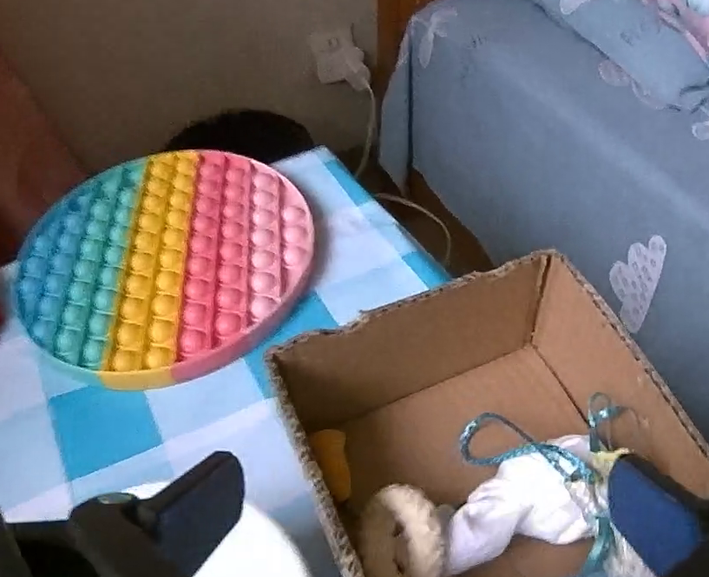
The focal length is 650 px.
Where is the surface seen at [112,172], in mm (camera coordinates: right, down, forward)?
(-178, -84, 446)

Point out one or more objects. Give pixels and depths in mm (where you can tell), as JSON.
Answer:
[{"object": "white cloth doll", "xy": [521, 507], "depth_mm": 240}, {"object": "bumpy rainbow silicone disc", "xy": [166, 268], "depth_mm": 378}, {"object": "woolly cream ring", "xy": [404, 547]}, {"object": "cardboard box", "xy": [635, 364], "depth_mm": 238}]

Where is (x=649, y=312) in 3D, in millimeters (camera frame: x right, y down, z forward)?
(334, 26, 683)

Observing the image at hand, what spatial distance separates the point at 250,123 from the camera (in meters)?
1.111

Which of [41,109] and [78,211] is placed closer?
[78,211]

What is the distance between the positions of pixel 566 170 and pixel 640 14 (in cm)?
27.4

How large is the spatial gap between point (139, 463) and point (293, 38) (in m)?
0.983

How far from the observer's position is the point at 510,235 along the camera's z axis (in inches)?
35.42

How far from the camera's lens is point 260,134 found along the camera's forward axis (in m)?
1.112

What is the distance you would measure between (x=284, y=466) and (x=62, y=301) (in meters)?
0.175

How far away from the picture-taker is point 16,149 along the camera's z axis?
82.9cm

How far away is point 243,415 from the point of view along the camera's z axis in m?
0.318

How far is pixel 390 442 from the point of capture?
11.52 inches

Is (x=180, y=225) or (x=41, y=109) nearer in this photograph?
(x=180, y=225)

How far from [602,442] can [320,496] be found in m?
0.120

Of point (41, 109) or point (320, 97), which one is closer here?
point (41, 109)

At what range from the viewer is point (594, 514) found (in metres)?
0.225

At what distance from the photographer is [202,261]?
382 mm
